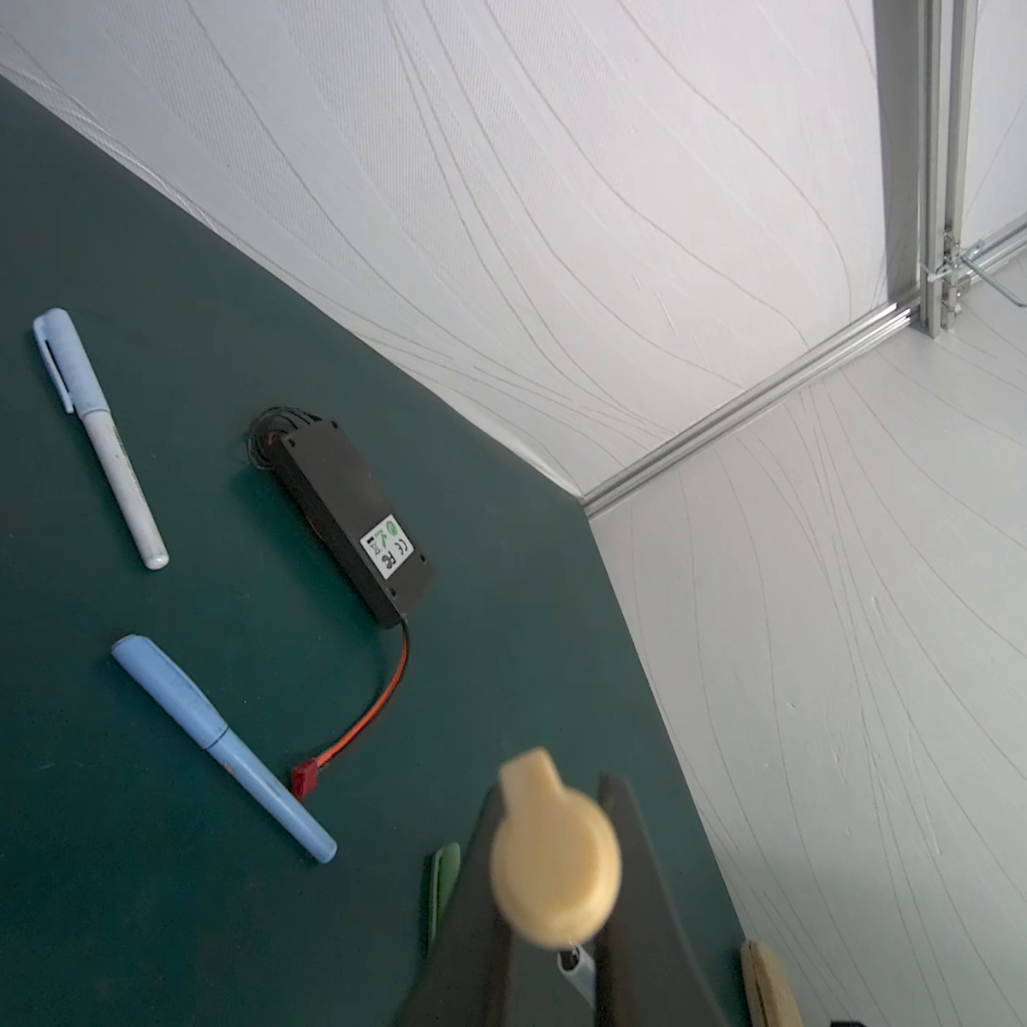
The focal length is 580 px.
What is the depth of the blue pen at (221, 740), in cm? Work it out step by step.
Actual size: about 13.7 cm
Endpoints: (123, 638), (333, 856)
Size in pixels = sqrt((333 - 123)^2 + (856 - 638)^2) = 303 px
Distance from the camera = focal length * actual size / size in pixels = 580 * 13.7 / 303 = 26.2 cm
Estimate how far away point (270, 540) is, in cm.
35.8
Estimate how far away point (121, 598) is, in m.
0.266
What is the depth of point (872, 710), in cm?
70.6
